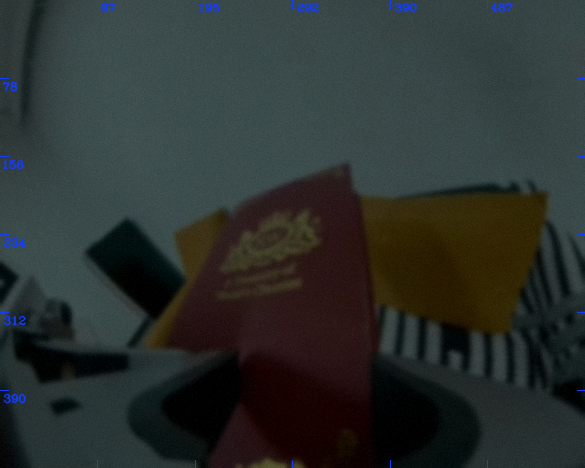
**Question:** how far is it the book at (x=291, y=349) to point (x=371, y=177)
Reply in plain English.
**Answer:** The direct distance between the book at (x=291, y=349) and point (x=371, y=177) works out to 62.5cm.

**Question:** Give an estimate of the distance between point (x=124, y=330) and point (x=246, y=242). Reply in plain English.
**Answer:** Measured point to point, point (x=124, y=330) and point (x=246, y=242) are 199.2cm apart.

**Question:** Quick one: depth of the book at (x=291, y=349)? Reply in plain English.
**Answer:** The estimated depth of the book at (x=291, y=349) from the camera is 10.3cm.

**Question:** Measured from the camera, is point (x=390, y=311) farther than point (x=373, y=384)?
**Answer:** Yes.

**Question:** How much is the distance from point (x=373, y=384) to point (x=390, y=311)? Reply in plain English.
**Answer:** The real-world distance between point (x=373, y=384) and point (x=390, y=311) is approximately 58.7cm.

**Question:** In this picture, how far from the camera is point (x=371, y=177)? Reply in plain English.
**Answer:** The camera sees point (x=371, y=177) at a depth of 61.2cm.

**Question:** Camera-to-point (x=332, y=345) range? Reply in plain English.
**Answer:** The estimated depth of point (x=332, y=345) from the camera is 9.7cm.

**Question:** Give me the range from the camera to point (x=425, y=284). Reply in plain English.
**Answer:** In this image, the depth of point (x=425, y=284) is roughly 42.4cm.

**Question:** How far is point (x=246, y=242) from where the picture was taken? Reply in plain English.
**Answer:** Looking through the camera, point (x=246, y=242) is about 18.3cm away.

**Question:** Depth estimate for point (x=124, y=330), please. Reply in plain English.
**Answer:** Seen from the camera, point (x=124, y=330) lies at a depth of 129.6cm.

